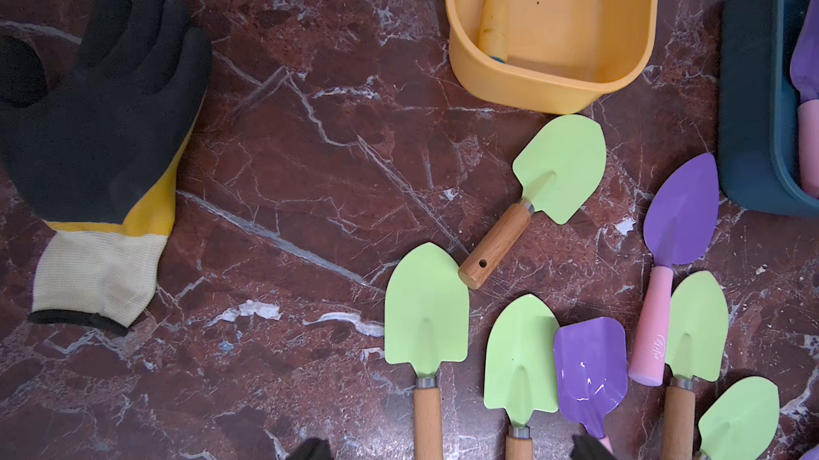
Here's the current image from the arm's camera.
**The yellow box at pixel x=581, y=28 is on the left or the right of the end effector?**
right

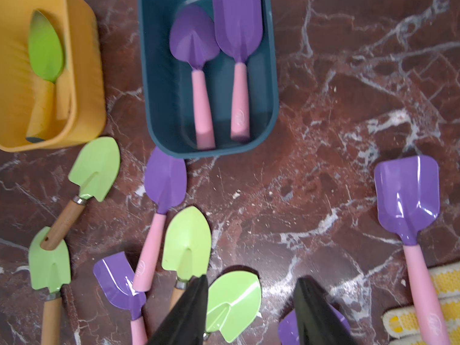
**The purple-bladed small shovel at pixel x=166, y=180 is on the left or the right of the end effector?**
left

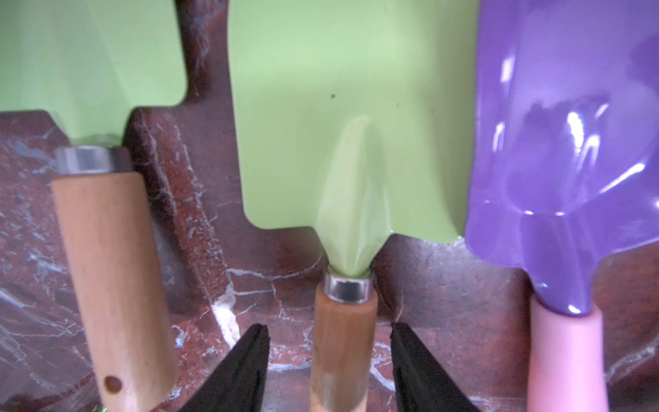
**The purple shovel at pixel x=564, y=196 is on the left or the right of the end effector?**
right

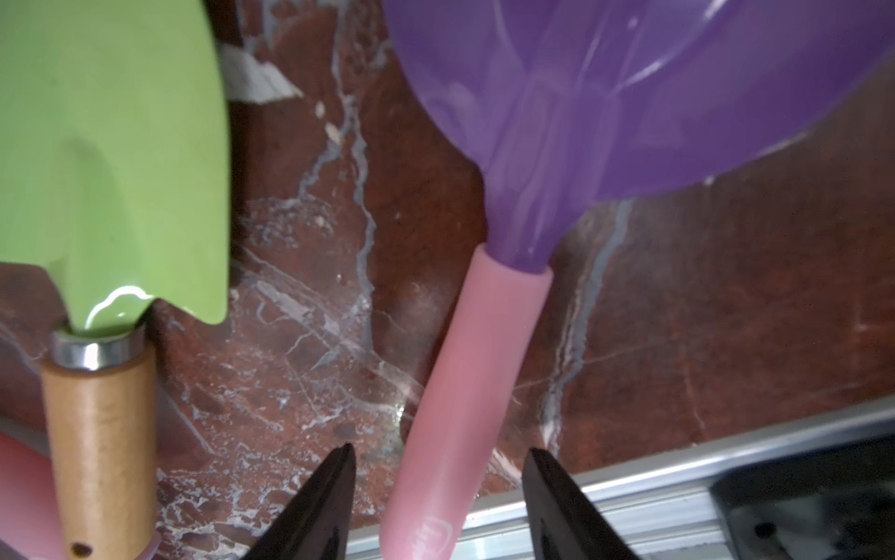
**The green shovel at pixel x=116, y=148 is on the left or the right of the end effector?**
left

